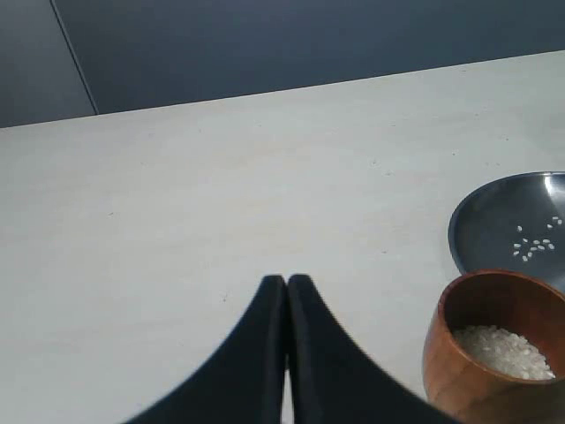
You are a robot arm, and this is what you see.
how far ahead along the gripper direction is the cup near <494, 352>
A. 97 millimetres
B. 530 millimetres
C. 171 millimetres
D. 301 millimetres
A
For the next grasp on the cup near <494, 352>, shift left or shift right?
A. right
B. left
A
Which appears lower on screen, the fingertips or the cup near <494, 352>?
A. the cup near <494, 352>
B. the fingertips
A
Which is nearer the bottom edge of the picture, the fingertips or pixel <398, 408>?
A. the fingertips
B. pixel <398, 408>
B
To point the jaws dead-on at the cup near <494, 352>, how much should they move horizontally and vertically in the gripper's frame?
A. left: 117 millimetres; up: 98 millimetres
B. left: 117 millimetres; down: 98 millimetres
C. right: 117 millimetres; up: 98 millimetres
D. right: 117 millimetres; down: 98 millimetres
D
